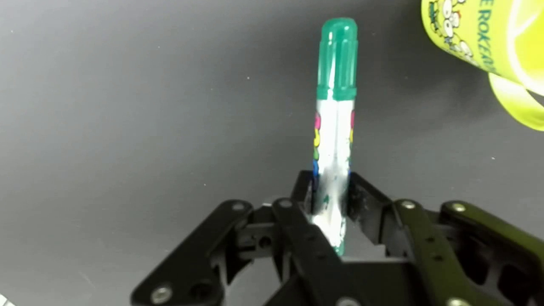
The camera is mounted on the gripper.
Weighing the spot at pixel (399, 177) against the spot at pixel (350, 41) for camera distance, the nearer is the spot at pixel (350, 41).
The z-distance from the camera to the marker at (336, 123) is fifteen centimetres.
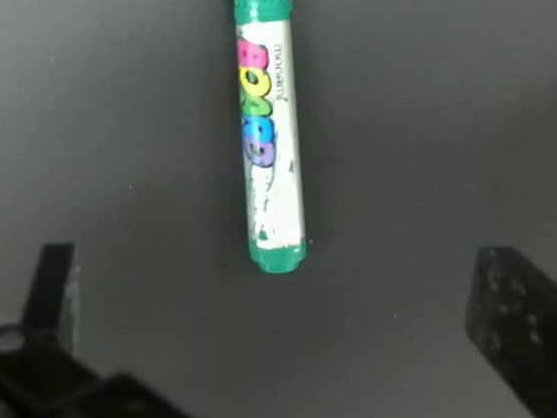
Weighing the spot at pixel (394, 314) against the white barrel at (273, 132) for camera distance, the nearer is the white barrel at (273, 132).
The z-distance from the camera to the spot at pixel (20, 409) is ten centimetres.
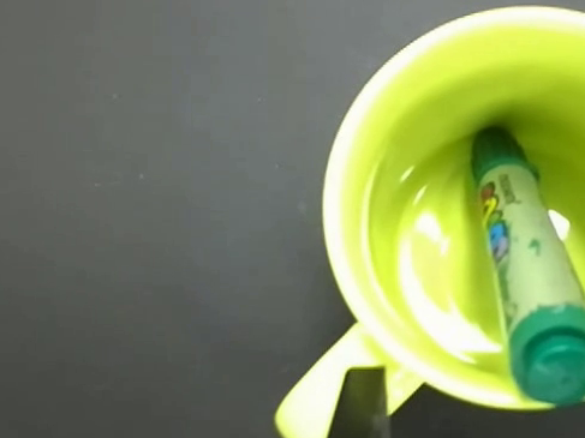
Weighing the marker at (538, 259) against the spot at pixel (298, 351) for camera distance, the nearer is the marker at (538, 259).
The z-distance from the camera to the spot at pixel (347, 433) is thirteen centimetres.
